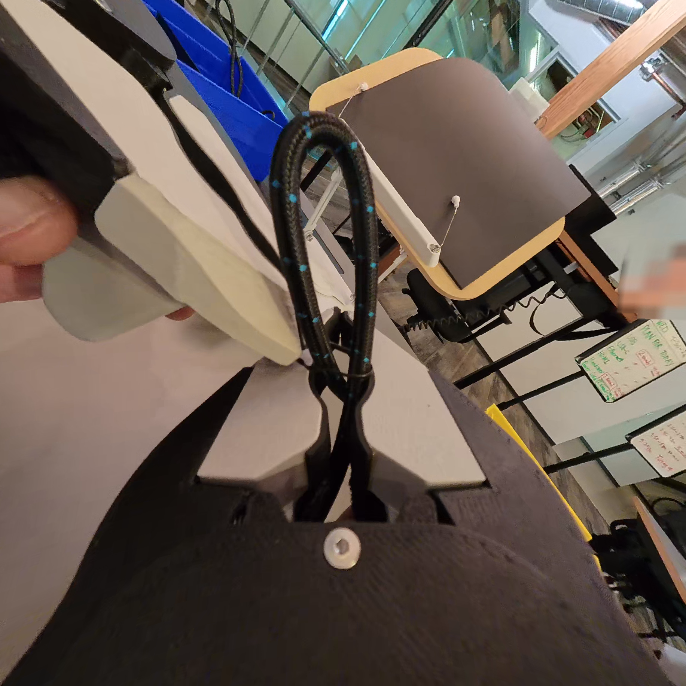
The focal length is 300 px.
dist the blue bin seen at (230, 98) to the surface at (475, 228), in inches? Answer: 13.9 in
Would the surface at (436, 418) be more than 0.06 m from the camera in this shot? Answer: yes
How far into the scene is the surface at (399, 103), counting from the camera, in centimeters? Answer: 40.3 cm
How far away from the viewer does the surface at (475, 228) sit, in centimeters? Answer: 38.6 cm
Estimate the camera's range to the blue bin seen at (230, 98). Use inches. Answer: 15.1 in
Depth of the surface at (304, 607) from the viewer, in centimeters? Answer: 4.3 cm
